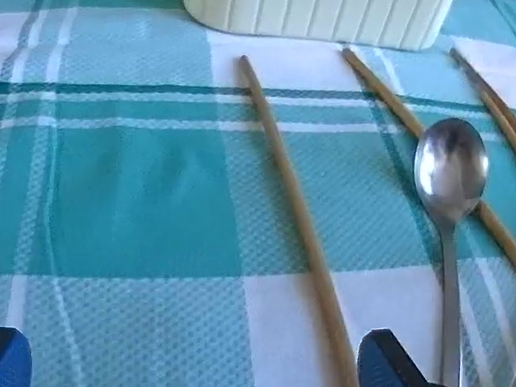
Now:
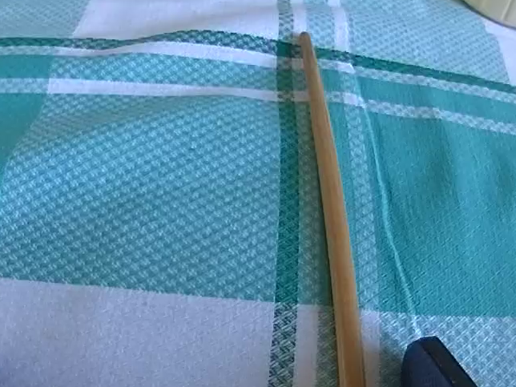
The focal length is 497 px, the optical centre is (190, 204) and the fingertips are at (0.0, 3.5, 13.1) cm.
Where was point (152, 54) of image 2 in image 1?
out of view
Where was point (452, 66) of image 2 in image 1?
[151, 79]
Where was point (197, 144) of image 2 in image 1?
out of view
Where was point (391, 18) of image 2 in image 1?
[108, 46]
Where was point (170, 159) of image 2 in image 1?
out of view
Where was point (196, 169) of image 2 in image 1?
out of view
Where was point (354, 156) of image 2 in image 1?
[33, 165]
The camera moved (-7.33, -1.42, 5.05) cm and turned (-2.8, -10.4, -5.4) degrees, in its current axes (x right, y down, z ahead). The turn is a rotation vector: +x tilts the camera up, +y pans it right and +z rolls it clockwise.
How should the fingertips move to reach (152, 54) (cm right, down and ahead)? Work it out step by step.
In image 1: out of view, so can't triangulate
Depth by eye ≈ 16.8 cm
Right of the camera ≈ -1.3 cm
Down from the camera ≈ -5.3 cm
From the fingertips = (right, down, depth) - fingertips = (-1.3, -5.3, 16.8) - (0.0, 3.5, 13.1) = (-1.3, -8.8, 3.7) cm
Between the fingers? no
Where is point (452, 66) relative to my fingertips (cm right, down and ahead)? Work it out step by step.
In image 1: (151, 79)
Lens distortion: too large to triangulate
Depth by eye ≈ 17.0 cm
Right of the camera ≈ 10.3 cm
Down from the camera ≈ -5.4 cm
From the fingertips = (right, down, depth) - fingertips = (10.3, -5.4, 17.0) - (0.0, 3.5, 13.1) = (10.3, -8.9, 3.9) cm
Between the fingers? no
